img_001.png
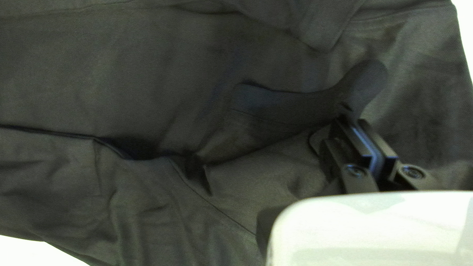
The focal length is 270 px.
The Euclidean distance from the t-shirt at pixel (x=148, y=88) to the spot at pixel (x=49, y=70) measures 11.6 cm.
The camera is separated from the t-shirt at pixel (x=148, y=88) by 26.3 cm.
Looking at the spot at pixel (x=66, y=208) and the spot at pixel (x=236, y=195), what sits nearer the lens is the spot at pixel (x=236, y=195).
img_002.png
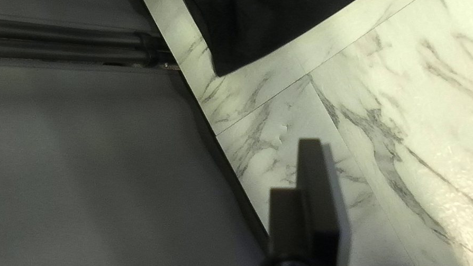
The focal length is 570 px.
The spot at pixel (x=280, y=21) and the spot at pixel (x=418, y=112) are 20.0 cm apart.
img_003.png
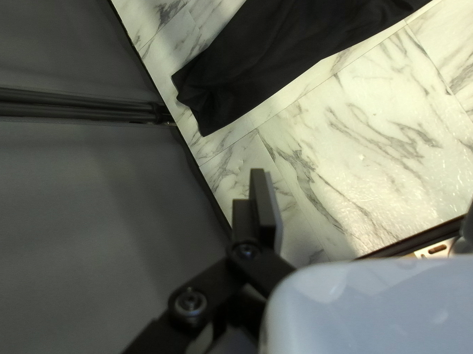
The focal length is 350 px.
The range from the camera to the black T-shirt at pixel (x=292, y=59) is 66.2 cm.
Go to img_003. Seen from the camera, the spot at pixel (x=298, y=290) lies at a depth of 7.2 cm.
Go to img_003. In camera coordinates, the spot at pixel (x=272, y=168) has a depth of 70.7 cm.
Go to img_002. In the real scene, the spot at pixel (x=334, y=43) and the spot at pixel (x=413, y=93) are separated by 11.3 cm, point to point.
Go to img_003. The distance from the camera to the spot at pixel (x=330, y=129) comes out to 65.2 cm.
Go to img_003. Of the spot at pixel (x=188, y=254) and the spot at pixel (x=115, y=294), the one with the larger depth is the spot at pixel (x=188, y=254).
